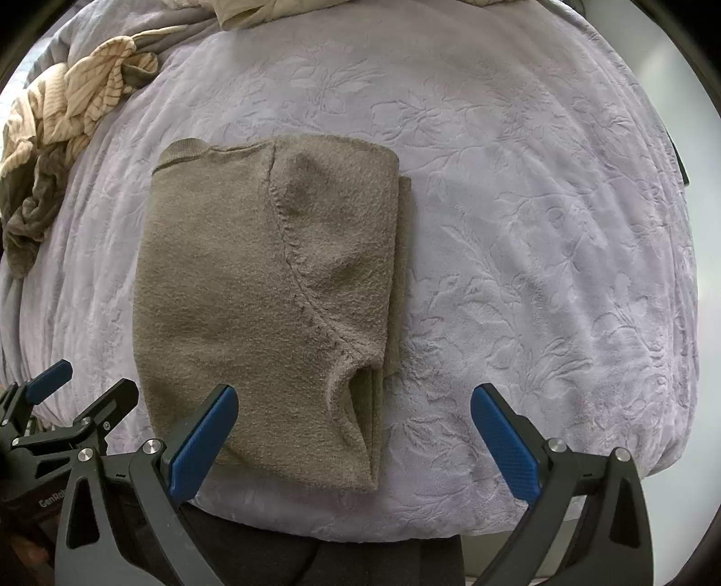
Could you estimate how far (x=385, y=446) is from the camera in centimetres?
21.0

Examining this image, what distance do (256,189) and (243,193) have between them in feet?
0.05

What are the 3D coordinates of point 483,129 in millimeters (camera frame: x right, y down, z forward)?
(137, -190, 229)

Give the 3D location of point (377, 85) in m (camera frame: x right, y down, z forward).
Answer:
(0.025, -0.244, 0.235)

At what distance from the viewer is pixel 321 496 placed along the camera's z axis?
210mm

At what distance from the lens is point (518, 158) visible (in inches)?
8.85

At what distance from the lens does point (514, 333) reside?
213 millimetres

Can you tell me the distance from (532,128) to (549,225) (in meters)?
0.12

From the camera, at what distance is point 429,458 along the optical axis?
0.20m

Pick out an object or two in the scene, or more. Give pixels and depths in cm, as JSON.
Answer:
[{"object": "sweater", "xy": [266, 288], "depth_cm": 21.7}]

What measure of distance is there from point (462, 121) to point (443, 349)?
0.23m

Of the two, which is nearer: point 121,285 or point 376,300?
point 376,300

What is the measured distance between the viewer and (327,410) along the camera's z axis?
0.21 m

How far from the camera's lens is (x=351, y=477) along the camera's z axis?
0.20 metres

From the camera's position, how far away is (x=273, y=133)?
24.6cm

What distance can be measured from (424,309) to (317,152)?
0.545 ft

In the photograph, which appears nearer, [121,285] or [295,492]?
[295,492]
